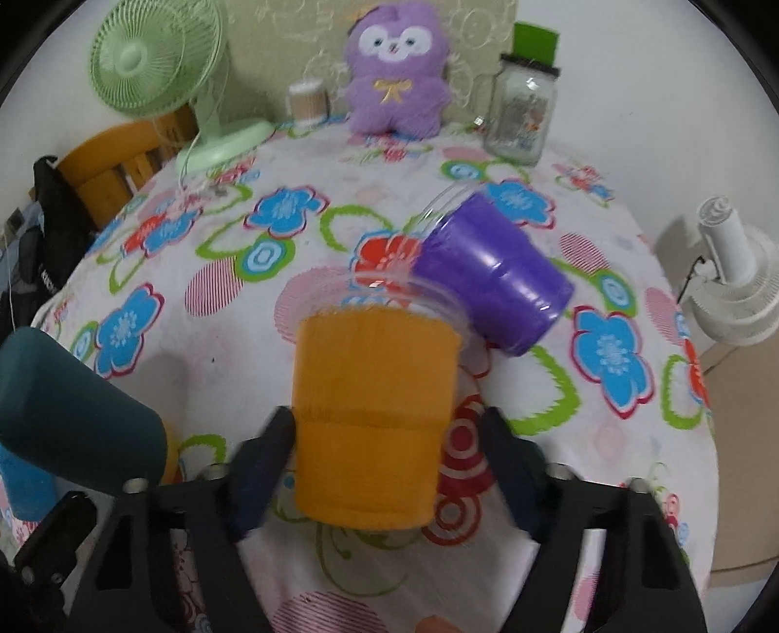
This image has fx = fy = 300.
Q: Wider than 0.92 inches? I mean the orange cup at <375, 414>. Reply YES or NO.
A: YES
Q: Can you estimate how far the orange cup at <375, 414> is from the purple cup at <491, 278> (inches)? Round it. Leave out the unit.
A: 3
Q: Depth-wise, which is further back, the purple cup at <491, 278> or the orange cup at <375, 414>?
A: purple cup
